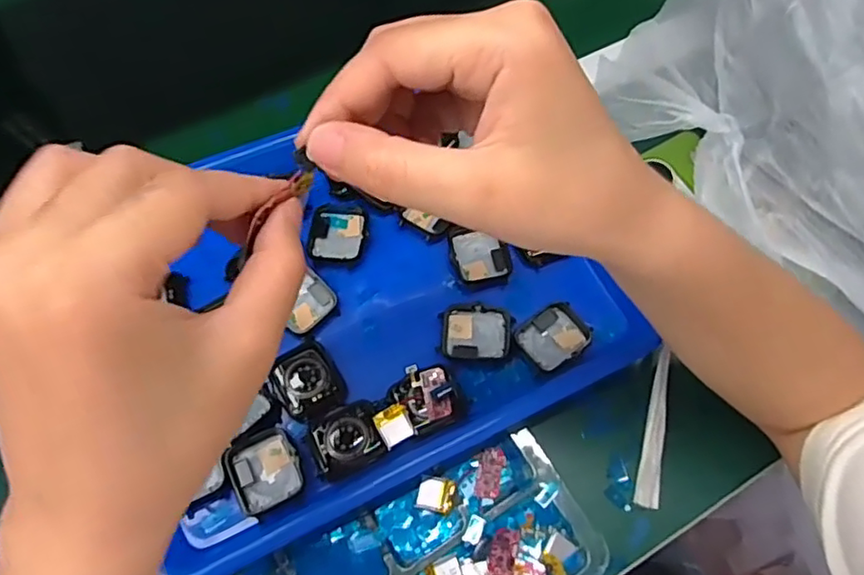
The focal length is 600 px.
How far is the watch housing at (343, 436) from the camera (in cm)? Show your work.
Opposite edges: (312, 452), (377, 430)
Actual size ≈ 3.9 cm
Size in the image = √((377 − 312)² + (452 − 430)²) = 69 px
Depth = focal length × actual size ÷ size in the image = 600 × 3.9 ÷ 69 = 33.9 cm
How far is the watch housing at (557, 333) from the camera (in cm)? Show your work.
Opposite edges: (528, 359), (579, 318)
Actual size ≈ 4.1 cm
Size in the image = √((579 − 528)² + (359 − 318)²) = 65 px
Depth = focal length × actual size ÷ size in the image = 600 × 4.1 ÷ 65 = 37.8 cm
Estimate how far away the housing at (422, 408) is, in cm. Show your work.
Opposite edges: (373, 420), (455, 384)
Actual size ≈ 5.2 cm
Size in the image = √((455 − 373)² + (420 − 384)²) = 90 px
Depth = focal length × actual size ÷ size in the image = 600 × 5.2 ÷ 90 = 34.7 cm
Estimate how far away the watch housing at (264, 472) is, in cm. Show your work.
Opposite edges: (249, 438), (280, 505)
Actual size ≈ 4.1 cm
Size in the image = √((280 − 249)² + (505 − 438)²) = 74 px
Depth = focal length × actual size ÷ size in the image = 600 × 4.1 ÷ 74 = 33.2 cm
